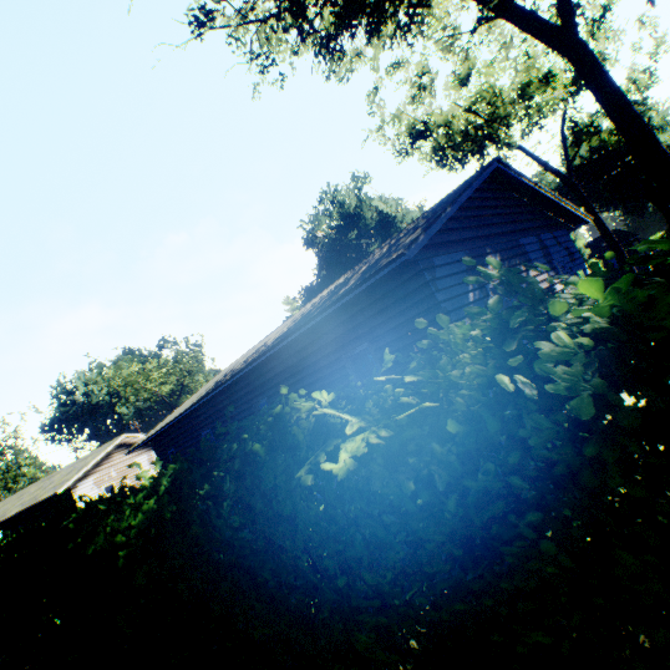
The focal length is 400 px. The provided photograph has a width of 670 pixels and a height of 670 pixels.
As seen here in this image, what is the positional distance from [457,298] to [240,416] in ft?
30.4

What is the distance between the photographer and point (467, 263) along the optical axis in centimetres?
199

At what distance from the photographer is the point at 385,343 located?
8955 mm

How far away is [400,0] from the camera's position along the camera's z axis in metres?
15.1

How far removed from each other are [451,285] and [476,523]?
6.94 meters

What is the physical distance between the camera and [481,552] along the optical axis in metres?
1.97

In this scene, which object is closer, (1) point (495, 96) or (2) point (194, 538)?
(2) point (194, 538)

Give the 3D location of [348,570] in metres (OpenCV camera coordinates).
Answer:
(0.09, 1.55, 2.58)

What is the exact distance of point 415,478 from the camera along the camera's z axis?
2.25 m

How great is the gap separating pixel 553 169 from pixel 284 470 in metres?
32.3

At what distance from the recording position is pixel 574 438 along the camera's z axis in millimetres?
1629

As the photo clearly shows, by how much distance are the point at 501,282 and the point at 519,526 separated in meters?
1.09

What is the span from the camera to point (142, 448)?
3391 centimetres

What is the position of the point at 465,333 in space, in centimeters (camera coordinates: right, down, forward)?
(66, -1, 204)

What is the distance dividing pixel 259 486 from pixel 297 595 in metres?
0.89

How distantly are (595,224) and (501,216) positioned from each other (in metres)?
20.8

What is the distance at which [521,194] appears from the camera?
514 inches

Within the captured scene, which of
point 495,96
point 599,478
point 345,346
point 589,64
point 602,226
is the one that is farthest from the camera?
point 602,226

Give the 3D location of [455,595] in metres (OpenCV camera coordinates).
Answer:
(0.70, 1.53, 2.31)

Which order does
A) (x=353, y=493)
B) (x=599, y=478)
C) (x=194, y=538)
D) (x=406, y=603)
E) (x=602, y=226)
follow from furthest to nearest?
(x=602, y=226), (x=194, y=538), (x=353, y=493), (x=406, y=603), (x=599, y=478)

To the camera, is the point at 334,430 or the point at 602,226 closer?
the point at 334,430

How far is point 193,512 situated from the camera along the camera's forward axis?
389 cm

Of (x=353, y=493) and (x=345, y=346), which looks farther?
(x=345, y=346)
